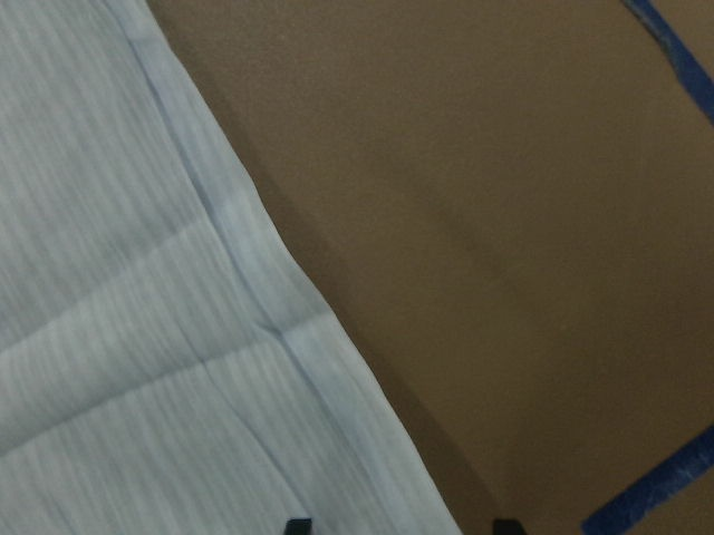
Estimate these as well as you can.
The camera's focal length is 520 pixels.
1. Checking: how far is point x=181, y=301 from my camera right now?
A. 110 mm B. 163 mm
B
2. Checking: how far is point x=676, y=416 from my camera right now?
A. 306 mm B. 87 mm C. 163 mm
C
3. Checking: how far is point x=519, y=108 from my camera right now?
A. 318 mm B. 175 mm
B
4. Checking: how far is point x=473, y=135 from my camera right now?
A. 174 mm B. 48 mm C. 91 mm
A
